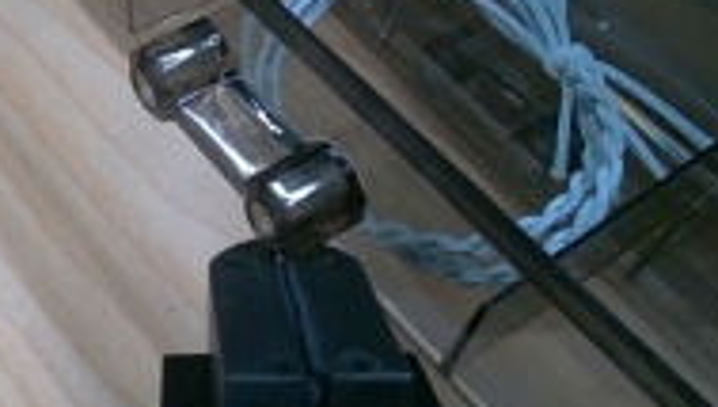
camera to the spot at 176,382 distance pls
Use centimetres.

8.3 cm

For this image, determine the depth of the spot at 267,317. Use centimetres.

8.4 cm

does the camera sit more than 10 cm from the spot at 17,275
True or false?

True

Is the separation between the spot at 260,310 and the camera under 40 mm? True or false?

False

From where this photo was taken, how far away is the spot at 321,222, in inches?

3.7 in

